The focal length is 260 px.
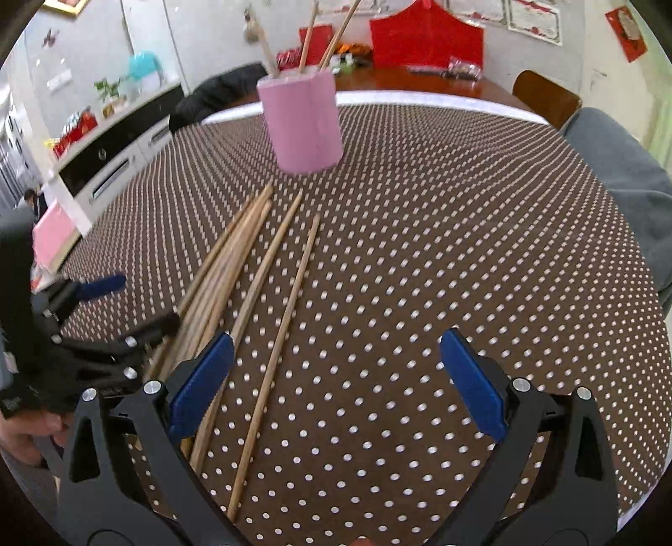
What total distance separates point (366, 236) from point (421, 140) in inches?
7.46

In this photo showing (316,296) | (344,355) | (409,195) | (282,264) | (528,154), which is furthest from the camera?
(528,154)

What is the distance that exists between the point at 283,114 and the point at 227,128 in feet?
0.969

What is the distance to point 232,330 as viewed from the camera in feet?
0.516

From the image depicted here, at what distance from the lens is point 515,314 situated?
0.140 metres

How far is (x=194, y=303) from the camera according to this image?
0.575 feet

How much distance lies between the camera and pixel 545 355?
117 mm

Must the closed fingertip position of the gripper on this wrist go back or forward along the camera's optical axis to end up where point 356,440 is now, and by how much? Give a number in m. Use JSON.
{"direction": "back", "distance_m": 0.019}

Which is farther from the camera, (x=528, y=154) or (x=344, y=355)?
(x=528, y=154)

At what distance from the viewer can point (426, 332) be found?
146mm

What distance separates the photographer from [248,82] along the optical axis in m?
0.751

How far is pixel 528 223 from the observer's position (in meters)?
0.188

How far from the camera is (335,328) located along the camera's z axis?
15.7 centimetres

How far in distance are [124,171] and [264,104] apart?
113.1 centimetres

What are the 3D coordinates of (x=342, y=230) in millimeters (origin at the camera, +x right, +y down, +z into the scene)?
(5, -23, 210)

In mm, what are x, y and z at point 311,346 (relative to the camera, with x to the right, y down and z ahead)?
(-15, 53, 150)

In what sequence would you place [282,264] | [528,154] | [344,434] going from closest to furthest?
[344,434] < [282,264] < [528,154]

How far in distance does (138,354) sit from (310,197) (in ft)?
0.653

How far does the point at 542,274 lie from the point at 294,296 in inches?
7.42

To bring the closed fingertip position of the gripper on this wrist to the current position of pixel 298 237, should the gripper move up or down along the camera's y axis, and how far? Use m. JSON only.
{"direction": "up", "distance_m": 0.055}

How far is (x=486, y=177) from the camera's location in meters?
0.236

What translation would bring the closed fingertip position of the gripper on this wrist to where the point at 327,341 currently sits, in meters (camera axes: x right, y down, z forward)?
(-0.007, 0.013, 0.022)

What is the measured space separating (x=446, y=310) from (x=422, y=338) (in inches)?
1.01

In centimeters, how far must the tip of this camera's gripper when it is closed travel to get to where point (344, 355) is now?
2.5

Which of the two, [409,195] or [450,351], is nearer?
[450,351]

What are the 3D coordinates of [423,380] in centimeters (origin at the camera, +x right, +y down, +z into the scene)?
(4.8, 6.7, 12.7)

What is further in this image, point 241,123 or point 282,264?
point 241,123
